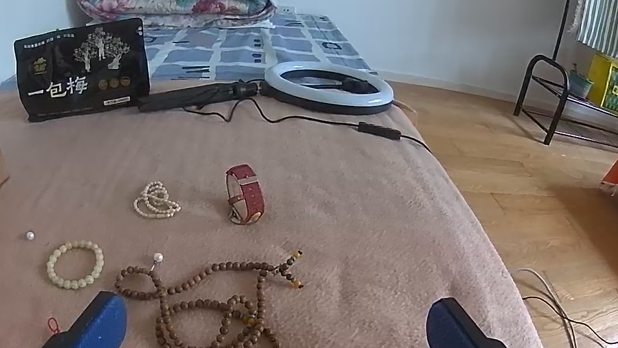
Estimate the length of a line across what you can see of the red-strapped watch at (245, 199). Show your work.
True span ~ 5.8 cm
Edge pixels: (242, 164), (248, 224)
Apparent span = sqrt((248 - 242)**2 + (224 - 164)**2) = 60 px
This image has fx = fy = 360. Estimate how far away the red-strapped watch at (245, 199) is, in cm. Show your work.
Depth = focal length * true span / apparent span = 360 * 5.8 / 60 = 34.8 cm
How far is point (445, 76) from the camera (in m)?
1.760
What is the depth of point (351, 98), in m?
0.590
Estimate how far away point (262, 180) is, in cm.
42.7
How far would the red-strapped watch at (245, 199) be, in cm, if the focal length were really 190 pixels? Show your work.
Depth = focal length * true span / apparent span = 190 * 5.8 / 60 = 18.4 cm
